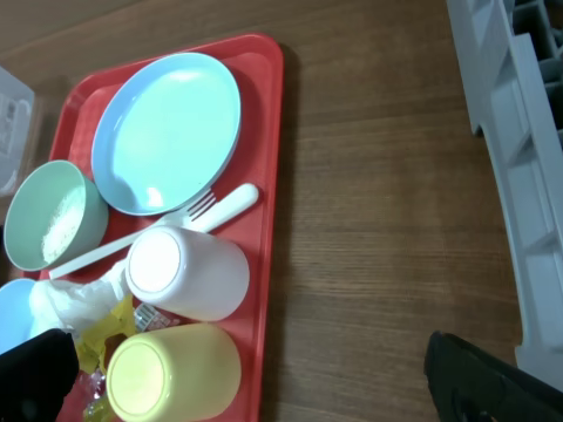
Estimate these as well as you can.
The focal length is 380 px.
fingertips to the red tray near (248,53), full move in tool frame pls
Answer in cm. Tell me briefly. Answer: Move 0.5 cm left, 5.5 cm up and 36.3 cm forward.
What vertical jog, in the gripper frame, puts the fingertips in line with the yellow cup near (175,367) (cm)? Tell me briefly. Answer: Go 12.2 cm down.
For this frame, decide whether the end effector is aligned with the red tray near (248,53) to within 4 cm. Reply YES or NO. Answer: NO
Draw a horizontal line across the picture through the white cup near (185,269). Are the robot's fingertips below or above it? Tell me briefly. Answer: In the picture, the robot's fingertips are below the white cup near (185,269).
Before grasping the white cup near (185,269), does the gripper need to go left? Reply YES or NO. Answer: YES
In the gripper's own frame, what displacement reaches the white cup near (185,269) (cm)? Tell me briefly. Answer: You'd move 4.5 cm left, 7.2 cm down and 14.6 cm forward.
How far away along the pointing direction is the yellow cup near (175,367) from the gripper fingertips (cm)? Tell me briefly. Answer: 10.7 cm ahead.
